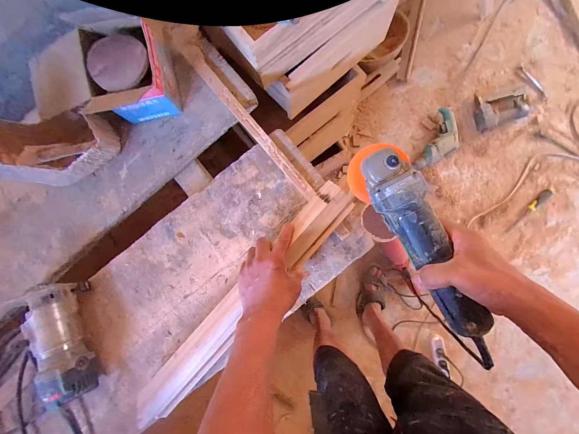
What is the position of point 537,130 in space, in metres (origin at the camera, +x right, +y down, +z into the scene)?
(1.086, -0.379, 1.125)

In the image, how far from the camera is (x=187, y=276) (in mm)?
511

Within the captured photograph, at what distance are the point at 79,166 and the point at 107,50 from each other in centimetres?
21.1

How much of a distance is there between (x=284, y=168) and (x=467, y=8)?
1313 millimetres

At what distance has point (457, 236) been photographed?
1.050ft

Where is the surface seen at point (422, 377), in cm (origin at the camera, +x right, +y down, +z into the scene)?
(31.9, 38.6, 61.5)

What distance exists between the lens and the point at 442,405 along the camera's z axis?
51.0 cm

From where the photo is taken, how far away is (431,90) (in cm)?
115.7

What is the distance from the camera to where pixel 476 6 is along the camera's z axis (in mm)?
1131

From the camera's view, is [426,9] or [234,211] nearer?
[234,211]

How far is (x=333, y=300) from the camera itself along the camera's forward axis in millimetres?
1152

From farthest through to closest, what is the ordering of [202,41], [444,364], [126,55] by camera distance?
[444,364]
[202,41]
[126,55]

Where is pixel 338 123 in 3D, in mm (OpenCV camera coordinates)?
(166, -317, 870)

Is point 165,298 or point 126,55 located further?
point 165,298

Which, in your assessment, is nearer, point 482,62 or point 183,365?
point 183,365

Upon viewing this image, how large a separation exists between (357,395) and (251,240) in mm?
419

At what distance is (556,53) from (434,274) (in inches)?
59.50

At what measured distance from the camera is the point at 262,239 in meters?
0.442

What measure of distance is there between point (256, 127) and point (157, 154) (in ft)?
0.706

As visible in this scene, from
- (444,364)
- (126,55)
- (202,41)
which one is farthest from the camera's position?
(444,364)

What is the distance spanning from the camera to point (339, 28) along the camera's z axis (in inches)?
22.56

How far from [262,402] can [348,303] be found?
36.37 inches

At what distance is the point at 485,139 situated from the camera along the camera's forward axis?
1.140 m
